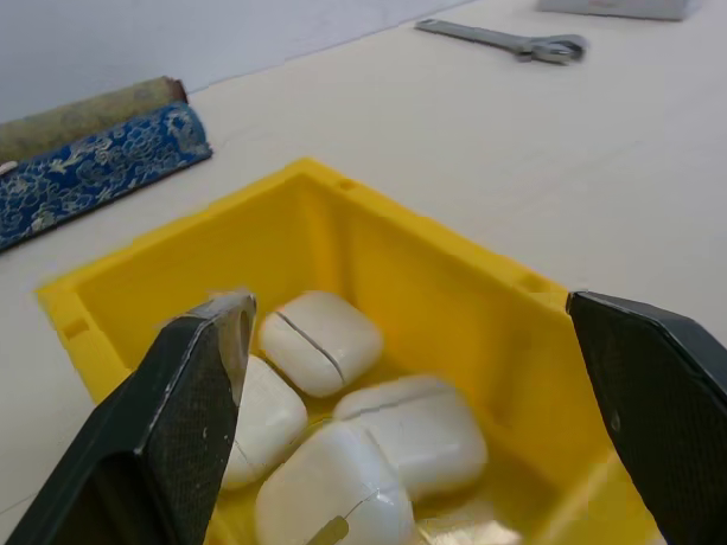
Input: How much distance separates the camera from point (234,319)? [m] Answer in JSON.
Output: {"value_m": 0.087}
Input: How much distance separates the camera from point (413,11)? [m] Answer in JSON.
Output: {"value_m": 0.695}
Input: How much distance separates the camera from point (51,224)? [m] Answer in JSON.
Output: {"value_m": 0.351}
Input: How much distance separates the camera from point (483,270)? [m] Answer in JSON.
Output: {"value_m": 0.152}
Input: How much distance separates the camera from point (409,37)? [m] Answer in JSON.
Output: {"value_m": 0.667}
